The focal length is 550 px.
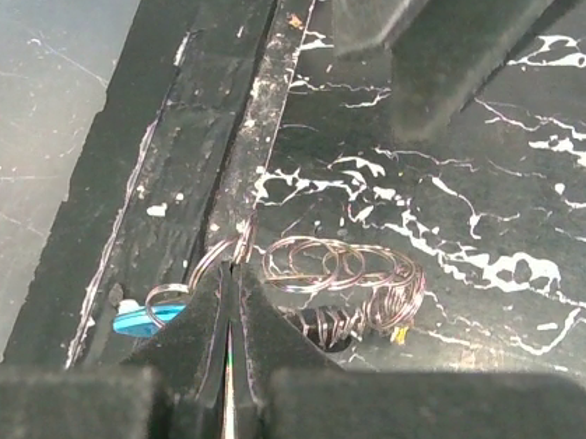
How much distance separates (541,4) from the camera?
174mm

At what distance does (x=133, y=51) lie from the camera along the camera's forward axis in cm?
45.7

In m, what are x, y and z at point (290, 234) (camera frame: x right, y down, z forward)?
(-0.003, 0.010, 0.390)

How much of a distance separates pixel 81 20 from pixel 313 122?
0.795ft

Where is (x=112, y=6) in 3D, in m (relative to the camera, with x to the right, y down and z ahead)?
(-0.163, -0.193, 0.477)

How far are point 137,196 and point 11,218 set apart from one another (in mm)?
109

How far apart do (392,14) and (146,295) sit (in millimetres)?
309

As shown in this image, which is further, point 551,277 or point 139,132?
point 139,132

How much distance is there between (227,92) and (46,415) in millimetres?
425

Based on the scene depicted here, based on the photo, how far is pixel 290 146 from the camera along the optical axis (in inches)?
16.19

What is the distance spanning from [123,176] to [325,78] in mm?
174

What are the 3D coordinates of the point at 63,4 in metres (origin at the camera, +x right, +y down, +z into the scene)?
(-0.214, -0.201, 0.486)

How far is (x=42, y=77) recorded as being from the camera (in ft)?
1.52

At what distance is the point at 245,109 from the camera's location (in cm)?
43.2

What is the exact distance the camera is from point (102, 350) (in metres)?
0.39

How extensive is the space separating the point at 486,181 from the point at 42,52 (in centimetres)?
38.8

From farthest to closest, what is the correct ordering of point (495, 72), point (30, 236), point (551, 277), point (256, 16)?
point (256, 16) → point (30, 236) → point (551, 277) → point (495, 72)

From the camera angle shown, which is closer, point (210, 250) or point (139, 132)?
point (210, 250)

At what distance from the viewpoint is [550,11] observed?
0.584 ft

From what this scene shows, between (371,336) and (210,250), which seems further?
(210,250)

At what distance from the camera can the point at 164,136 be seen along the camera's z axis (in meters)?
0.43

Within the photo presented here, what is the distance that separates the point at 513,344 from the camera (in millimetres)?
351

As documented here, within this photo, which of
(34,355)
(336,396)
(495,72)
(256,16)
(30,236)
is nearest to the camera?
(336,396)
